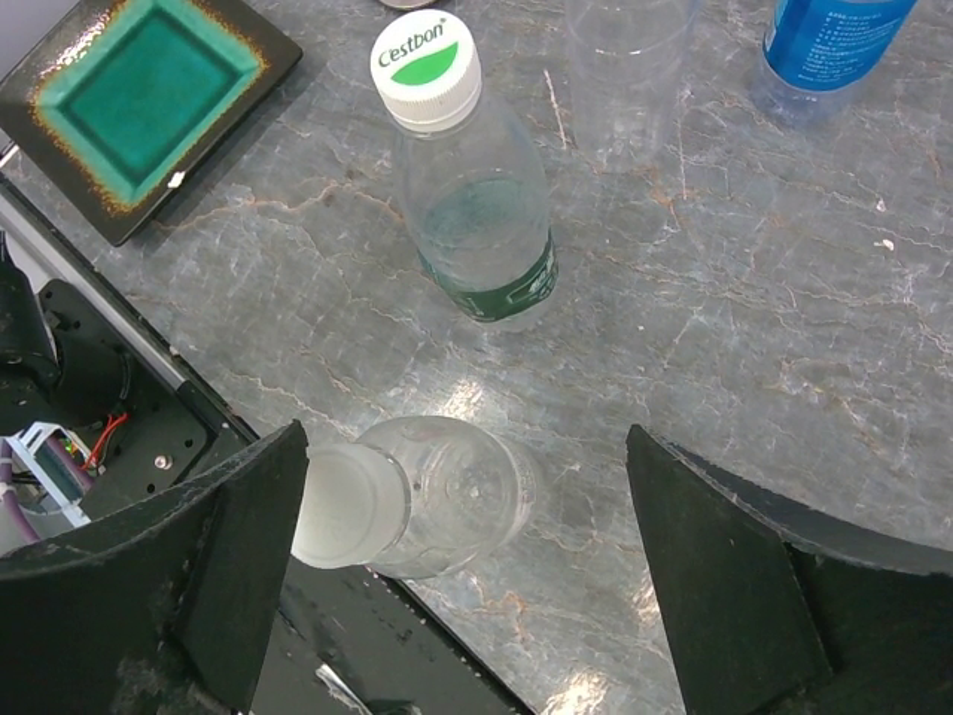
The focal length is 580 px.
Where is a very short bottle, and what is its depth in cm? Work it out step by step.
Position in the image: (425, 495)
Edge pixels: (408, 577), (428, 417)
Apparent size = sqrt((428 - 408)**2 + (577 - 417)**2) = 161 px
Physical size ~ 6.2 cm
Distance = focal length * physical size / apparent size = 580 * 6.2 / 161 = 22.3 cm
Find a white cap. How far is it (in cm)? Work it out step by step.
Position in the image: (425, 60)
Edge pixels: (380, 94), (473, 48)
Apparent size = sqrt((473 - 380)**2 + (94 - 48)**2) = 104 px
Physical size ~ 3.0 cm
Distance = focal length * physical size / apparent size = 580 * 3.0 / 104 = 16.7 cm
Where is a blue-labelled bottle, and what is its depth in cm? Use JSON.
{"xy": [822, 45], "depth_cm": 30.4}
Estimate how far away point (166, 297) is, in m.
0.440
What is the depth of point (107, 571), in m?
0.069
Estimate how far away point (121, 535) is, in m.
0.082
